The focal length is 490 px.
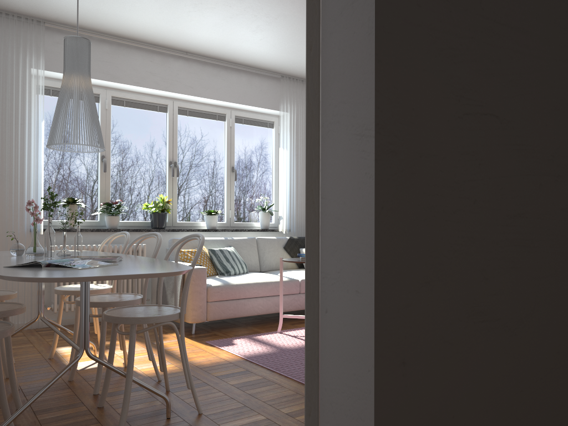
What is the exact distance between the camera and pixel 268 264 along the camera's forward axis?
5.68 m

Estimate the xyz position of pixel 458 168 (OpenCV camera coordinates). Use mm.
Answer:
(242, -73, 684)

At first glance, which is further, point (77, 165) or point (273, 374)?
point (77, 165)

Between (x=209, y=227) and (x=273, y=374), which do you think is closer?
(x=273, y=374)

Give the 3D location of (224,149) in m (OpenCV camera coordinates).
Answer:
(-0.74, -0.90, 6.11)

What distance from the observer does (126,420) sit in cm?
243

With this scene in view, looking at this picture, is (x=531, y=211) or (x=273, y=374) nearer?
(x=531, y=211)

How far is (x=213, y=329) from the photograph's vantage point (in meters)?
4.59

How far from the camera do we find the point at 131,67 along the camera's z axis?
5.18 meters

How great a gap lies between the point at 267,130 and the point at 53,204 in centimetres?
397

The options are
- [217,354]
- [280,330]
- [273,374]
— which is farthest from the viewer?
[280,330]

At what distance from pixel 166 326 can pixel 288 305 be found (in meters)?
1.20

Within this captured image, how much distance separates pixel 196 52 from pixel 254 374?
3780 mm

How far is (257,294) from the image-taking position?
472 cm

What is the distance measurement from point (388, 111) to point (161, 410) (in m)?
2.38

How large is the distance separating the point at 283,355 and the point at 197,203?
277 cm

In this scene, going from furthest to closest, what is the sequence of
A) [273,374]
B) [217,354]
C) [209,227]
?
[209,227], [217,354], [273,374]

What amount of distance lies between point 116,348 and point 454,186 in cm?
369

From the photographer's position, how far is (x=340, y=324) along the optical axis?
0.63m

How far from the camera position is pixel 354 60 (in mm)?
619

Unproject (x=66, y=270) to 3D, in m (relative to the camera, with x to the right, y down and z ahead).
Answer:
(-0.89, 0.20, 2.01)

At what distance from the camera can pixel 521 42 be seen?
30.8 inches

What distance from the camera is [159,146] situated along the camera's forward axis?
18.4ft
